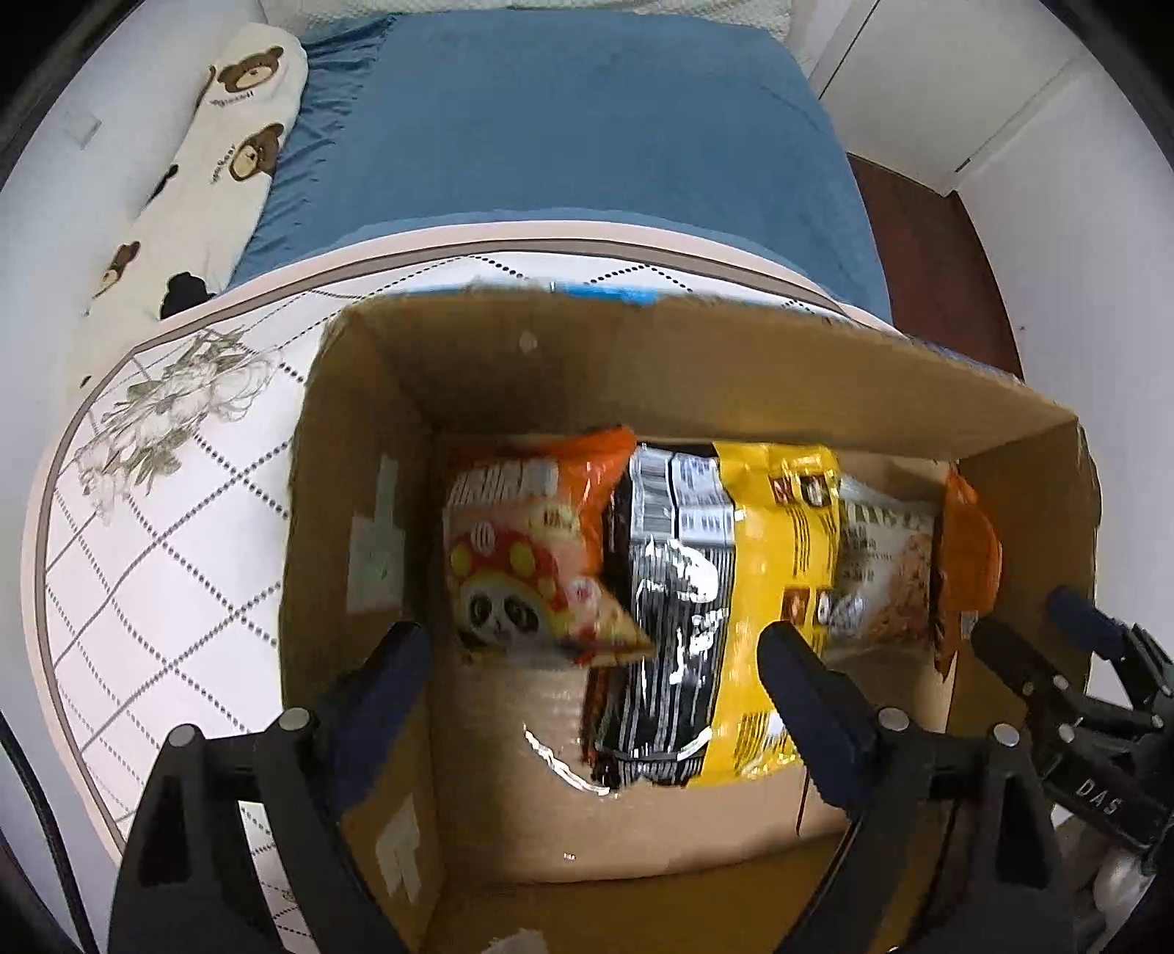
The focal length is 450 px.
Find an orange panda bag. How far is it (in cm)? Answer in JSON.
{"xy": [523, 521], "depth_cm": 14.4}
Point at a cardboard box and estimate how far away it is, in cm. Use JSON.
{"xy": [405, 372], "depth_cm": 13.3}
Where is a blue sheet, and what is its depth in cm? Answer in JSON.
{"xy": [687, 124], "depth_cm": 59.0}
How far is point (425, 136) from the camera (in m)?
0.562
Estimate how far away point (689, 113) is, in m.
0.593
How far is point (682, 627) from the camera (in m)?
0.159
